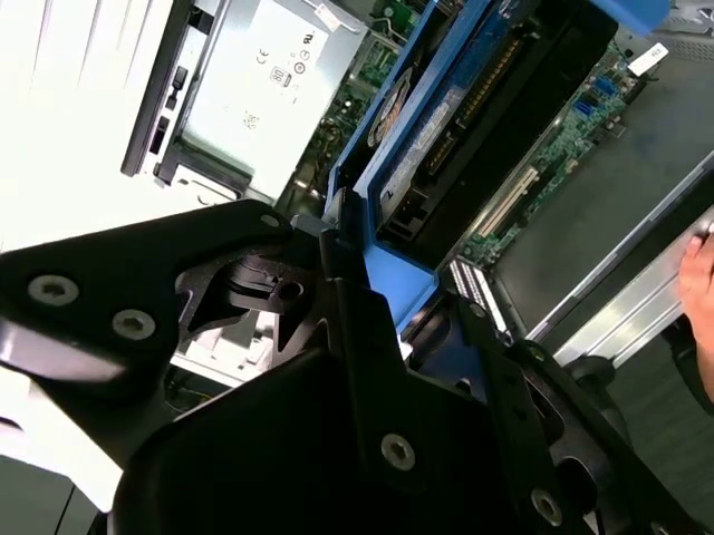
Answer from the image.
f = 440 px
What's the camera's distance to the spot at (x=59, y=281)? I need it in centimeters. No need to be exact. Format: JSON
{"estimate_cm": 7}

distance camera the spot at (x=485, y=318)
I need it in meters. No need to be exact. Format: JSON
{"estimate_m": 0.13}

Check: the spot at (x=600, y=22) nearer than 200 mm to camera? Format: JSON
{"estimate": true}

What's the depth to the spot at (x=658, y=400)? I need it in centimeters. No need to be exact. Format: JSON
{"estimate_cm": 179}

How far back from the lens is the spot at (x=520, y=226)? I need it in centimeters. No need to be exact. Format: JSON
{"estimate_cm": 48}

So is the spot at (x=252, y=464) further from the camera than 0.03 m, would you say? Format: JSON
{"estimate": true}

